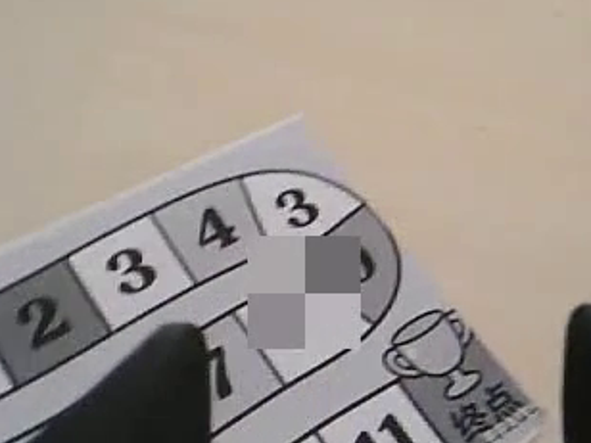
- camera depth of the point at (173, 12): 56.3 centimeters
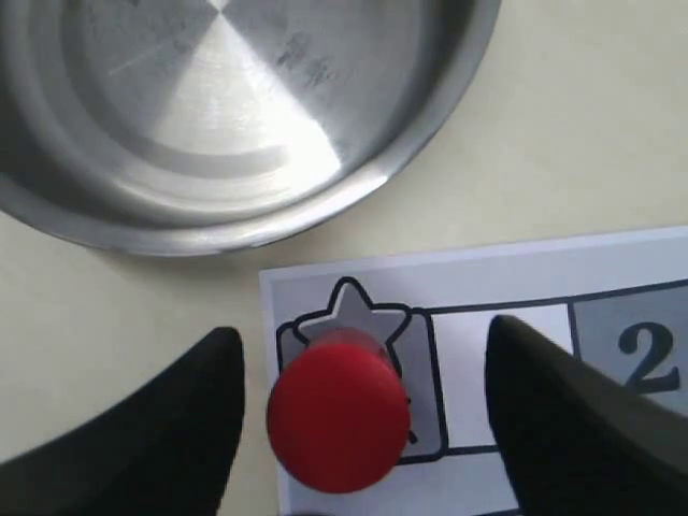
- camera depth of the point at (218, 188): 18.4 centimeters
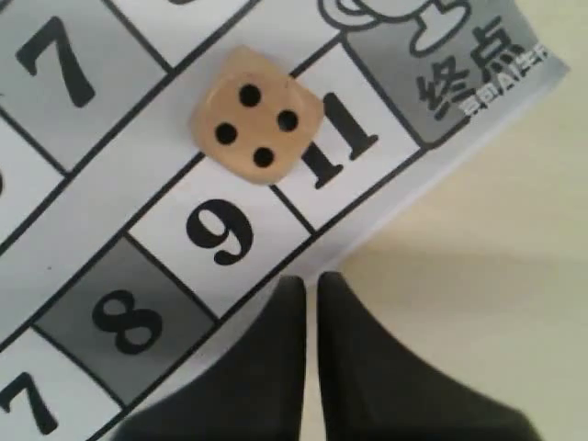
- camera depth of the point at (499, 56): 14.6 centimeters
